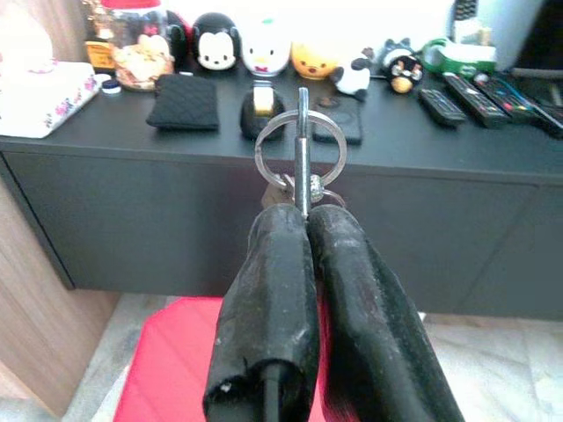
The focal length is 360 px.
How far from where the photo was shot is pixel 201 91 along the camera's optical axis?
0.591 metres

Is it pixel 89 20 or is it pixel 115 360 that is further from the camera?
pixel 115 360

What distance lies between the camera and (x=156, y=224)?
1.890 ft

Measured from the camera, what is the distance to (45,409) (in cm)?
68.3

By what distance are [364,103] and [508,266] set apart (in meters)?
0.378

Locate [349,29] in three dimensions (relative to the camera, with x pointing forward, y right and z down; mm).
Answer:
(756, 153, -377)

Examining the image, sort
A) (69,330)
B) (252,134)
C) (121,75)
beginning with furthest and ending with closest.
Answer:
1. (69,330)
2. (121,75)
3. (252,134)

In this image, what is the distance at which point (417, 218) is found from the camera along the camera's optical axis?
54.1 cm

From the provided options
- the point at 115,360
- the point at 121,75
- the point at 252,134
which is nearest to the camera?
the point at 252,134

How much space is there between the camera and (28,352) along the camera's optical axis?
2.012 ft

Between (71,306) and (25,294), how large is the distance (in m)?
0.141

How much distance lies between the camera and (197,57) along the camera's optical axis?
27.49 inches

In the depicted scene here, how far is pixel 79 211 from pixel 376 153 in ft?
1.540

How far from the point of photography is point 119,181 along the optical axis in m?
0.524

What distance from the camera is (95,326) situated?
0.821 meters

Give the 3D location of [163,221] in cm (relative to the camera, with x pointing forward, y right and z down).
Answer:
(57.0, -18.5, 2.5)

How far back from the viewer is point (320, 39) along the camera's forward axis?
0.676m

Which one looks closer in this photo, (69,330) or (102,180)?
(102,180)

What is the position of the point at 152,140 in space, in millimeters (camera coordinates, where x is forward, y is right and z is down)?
(512, -181, -94)

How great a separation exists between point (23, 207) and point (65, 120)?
15.9 centimetres

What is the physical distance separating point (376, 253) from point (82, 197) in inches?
22.57

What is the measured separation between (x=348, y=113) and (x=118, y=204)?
39.4 cm
